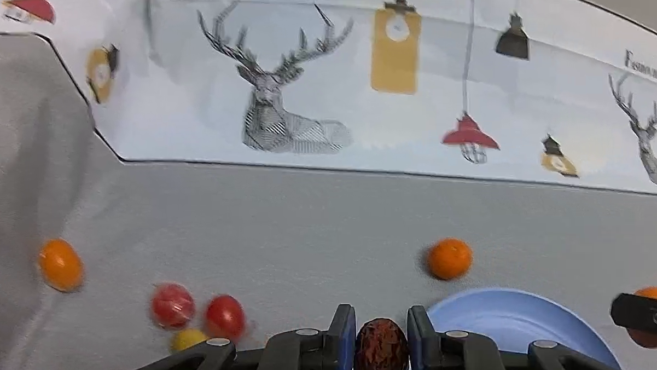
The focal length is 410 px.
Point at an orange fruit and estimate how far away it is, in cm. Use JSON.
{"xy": [448, 259], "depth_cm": 34.4}
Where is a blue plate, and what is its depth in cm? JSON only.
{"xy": [515, 318], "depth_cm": 31.8}
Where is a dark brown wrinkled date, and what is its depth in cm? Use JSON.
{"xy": [382, 343], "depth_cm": 13.1}
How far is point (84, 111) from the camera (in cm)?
29.4
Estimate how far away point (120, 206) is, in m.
0.320
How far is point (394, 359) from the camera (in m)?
0.129
